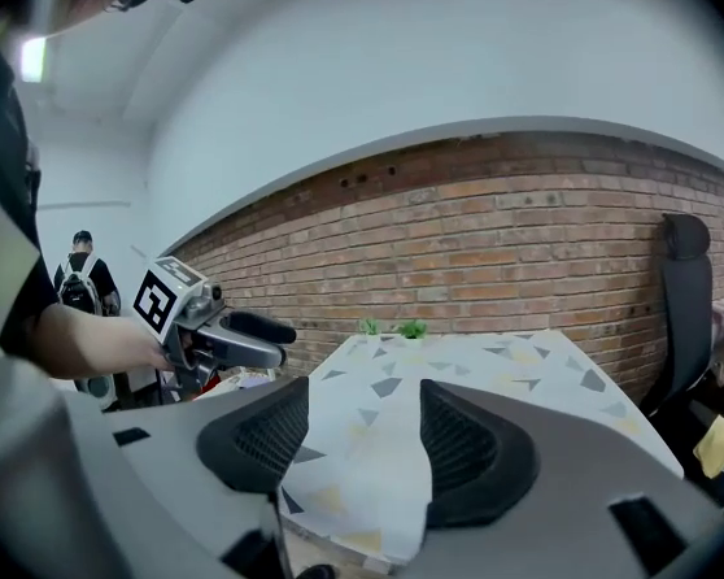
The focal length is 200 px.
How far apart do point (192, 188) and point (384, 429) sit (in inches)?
61.63

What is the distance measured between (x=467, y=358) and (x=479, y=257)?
13.00 inches

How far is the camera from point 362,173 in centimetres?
68.5

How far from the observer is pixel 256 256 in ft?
3.228

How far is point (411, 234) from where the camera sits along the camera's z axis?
0.666 m

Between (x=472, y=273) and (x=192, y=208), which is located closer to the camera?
(x=472, y=273)

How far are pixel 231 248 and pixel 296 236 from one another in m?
0.542

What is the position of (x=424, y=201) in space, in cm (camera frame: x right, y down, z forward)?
(21.6, -30.2, 62.6)

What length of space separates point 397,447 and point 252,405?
0.336 m

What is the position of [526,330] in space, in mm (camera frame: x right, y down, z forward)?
(581, 145, 568)

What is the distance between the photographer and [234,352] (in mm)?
175

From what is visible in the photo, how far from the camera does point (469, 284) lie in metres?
0.624

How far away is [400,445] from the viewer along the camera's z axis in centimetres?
28.5

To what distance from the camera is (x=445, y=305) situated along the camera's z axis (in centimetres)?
66.8

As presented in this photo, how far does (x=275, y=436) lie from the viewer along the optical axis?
0.216ft

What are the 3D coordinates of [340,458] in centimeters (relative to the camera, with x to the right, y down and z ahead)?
(-3.7, 28.8, 27.2)

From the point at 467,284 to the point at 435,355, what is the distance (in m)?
0.264

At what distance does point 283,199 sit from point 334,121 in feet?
1.424

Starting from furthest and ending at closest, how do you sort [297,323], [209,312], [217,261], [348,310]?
[217,261] → [297,323] → [348,310] → [209,312]

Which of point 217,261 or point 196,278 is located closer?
point 196,278

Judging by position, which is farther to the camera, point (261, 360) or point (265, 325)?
point (265, 325)

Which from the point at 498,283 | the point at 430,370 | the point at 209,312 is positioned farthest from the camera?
the point at 498,283

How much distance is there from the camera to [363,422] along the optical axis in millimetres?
352
